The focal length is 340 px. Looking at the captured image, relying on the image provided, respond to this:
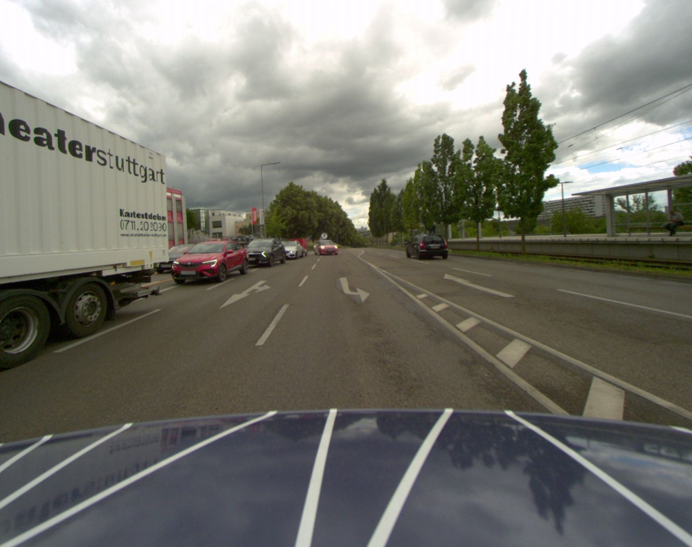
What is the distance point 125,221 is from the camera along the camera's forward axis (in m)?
6.54

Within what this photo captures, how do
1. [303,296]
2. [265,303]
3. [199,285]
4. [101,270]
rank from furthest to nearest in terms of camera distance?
[199,285]
[303,296]
[265,303]
[101,270]

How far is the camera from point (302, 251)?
90.4ft

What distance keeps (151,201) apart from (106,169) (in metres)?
1.47

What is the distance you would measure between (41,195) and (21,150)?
0.64 metres

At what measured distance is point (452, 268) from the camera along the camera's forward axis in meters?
16.2

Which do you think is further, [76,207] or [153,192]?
[153,192]

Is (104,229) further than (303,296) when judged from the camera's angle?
No

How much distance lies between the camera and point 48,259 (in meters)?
4.85

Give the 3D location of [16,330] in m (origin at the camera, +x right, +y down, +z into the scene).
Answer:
(-4.45, 0.75, 4.56)

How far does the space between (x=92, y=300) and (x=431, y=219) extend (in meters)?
30.8

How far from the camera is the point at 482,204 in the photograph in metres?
21.9

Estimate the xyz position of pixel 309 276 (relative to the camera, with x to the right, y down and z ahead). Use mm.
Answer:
(-1587, 80, 14674)

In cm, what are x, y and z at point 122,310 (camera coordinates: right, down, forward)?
(-473, 76, 720)

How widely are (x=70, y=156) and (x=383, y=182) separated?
53111 mm

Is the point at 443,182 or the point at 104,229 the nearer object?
the point at 104,229

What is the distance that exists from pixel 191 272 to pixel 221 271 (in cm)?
111

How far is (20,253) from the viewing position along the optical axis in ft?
14.4

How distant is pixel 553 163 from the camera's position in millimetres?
17377

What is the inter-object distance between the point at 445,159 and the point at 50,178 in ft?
89.3

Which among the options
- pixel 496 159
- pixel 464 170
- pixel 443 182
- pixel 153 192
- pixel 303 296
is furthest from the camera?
pixel 443 182

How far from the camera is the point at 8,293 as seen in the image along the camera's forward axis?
14.3ft

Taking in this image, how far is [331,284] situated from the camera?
1241cm
